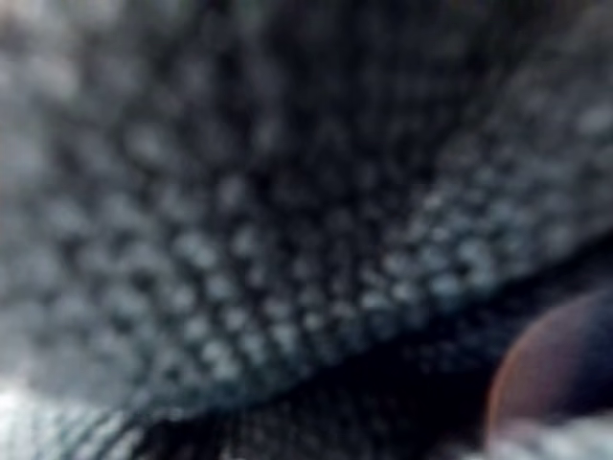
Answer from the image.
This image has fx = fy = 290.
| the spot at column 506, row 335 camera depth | 0.072 m |
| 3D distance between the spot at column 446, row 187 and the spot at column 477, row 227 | 0.012 m |
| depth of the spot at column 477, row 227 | 0.071 m |
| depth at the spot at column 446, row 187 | 0.073 m |
